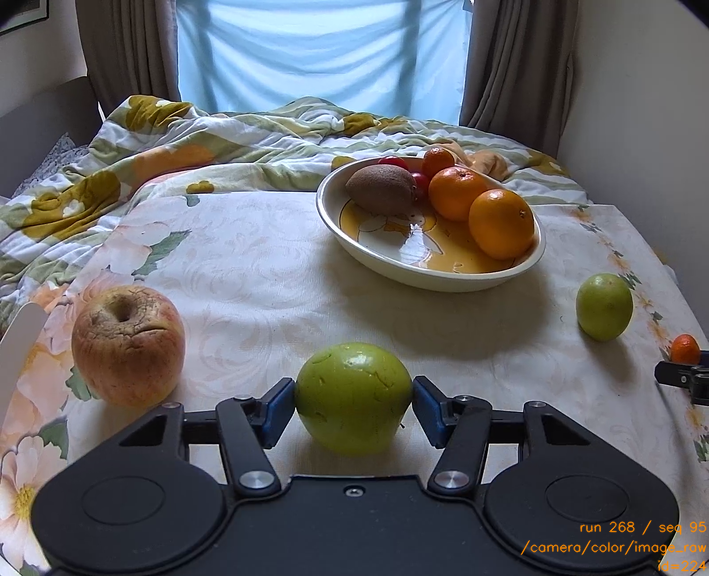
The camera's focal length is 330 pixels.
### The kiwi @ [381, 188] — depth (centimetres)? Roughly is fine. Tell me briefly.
Maybe 27 centimetres.

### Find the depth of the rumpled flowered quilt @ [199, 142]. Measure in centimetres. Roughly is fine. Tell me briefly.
Approximately 72 centimetres.

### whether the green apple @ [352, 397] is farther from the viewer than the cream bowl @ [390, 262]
no

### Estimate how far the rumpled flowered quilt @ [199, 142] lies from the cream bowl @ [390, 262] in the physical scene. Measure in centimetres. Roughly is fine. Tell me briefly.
Roughly 79 centimetres.

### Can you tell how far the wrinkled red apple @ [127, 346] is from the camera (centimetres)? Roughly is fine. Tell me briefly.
It's about 13 centimetres away.

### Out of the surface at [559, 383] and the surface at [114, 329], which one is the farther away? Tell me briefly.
The surface at [559, 383] is the farther one.

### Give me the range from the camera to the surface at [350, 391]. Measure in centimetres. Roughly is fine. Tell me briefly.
Looks like 12 centimetres.

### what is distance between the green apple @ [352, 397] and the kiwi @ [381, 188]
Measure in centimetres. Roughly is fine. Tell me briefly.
Just about 20 centimetres.

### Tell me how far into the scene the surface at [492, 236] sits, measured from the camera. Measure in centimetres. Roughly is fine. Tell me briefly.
Roughly 23 centimetres.

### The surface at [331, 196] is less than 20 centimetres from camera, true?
no

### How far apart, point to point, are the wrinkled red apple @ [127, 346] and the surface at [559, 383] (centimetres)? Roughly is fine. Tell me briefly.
That's roughly 25 centimetres.

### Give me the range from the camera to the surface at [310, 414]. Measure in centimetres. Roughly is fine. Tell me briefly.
I'd estimate 13 centimetres.

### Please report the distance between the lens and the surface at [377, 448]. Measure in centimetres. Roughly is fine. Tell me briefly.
13 centimetres.

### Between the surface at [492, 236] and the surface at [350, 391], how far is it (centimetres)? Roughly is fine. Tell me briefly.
About 18 centimetres apart.

